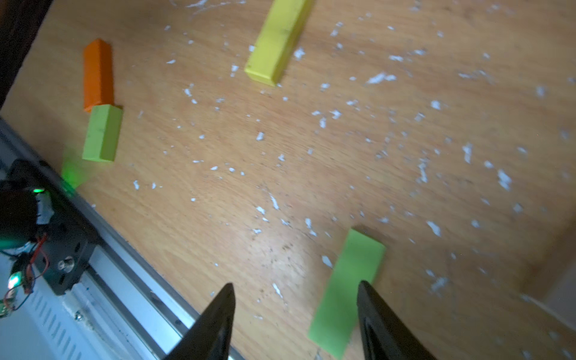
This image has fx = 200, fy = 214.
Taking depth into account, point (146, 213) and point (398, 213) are 0.237 metres apart.
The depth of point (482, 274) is 0.124 metres.
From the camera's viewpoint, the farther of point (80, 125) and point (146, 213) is point (80, 125).
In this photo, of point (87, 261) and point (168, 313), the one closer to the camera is point (168, 313).
